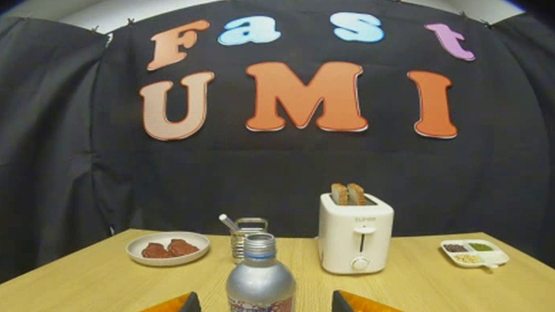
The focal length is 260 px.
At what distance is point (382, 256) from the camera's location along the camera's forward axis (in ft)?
1.403

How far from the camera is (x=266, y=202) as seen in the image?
0.845m

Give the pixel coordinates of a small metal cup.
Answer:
(243, 229)

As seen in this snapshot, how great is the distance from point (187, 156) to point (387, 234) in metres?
0.722

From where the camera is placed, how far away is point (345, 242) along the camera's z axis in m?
0.444

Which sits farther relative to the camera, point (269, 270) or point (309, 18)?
point (309, 18)

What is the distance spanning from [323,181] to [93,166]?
1000 mm

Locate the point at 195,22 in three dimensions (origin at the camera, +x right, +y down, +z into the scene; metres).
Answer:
(-0.309, -0.652, 0.908)

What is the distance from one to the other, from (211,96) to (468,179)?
36.83 inches

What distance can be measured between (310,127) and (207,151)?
0.359 meters

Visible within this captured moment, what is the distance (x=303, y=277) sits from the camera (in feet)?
1.497

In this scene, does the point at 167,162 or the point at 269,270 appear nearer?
the point at 269,270

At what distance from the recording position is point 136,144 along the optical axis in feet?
3.093

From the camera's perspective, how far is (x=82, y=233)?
0.884 meters

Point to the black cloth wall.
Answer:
[3, 148]

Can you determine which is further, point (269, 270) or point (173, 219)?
point (173, 219)

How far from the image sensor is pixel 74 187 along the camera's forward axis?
0.885 meters

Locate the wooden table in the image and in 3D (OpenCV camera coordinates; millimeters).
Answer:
[75, 291], at (-399, 282, 331)

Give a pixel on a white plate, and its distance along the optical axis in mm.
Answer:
(168,247), 598 mm

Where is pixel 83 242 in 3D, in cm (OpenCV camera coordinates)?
(-87.5, 39.8, 88.1)

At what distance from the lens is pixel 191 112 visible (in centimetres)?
89.7

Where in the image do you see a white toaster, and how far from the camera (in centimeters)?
(354, 233), 43.9 centimeters

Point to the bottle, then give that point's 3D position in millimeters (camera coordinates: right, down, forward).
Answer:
[260, 297], at (-14, 145, 203)
